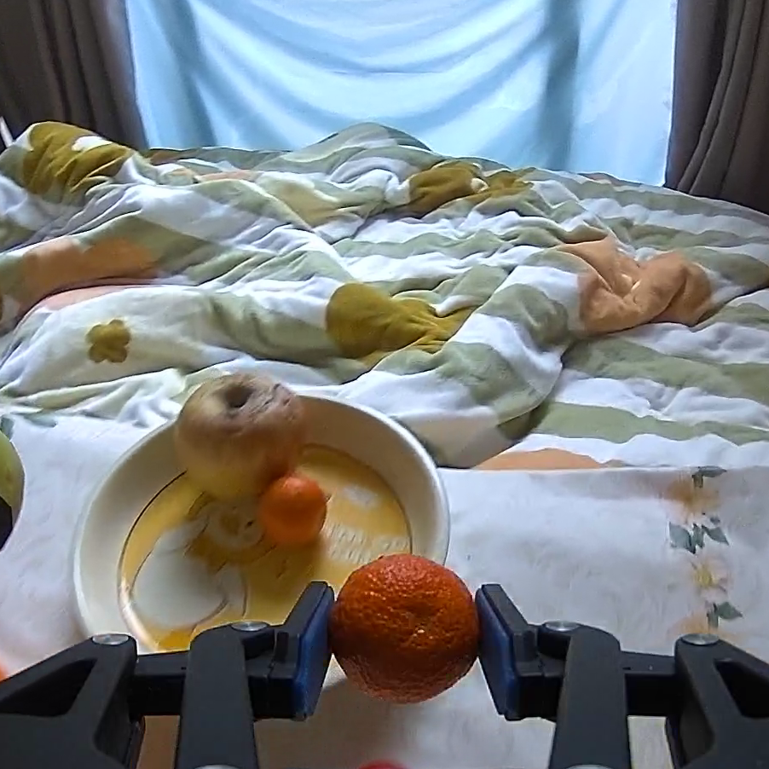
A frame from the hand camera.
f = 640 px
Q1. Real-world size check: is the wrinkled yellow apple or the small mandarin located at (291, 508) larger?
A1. wrinkled yellow apple

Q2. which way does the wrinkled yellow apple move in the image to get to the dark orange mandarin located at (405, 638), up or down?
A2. down

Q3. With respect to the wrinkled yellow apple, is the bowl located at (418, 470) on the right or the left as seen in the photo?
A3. right

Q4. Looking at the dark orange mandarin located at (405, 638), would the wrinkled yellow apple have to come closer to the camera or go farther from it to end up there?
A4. closer

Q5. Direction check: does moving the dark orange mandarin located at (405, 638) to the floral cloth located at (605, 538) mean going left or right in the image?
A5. right

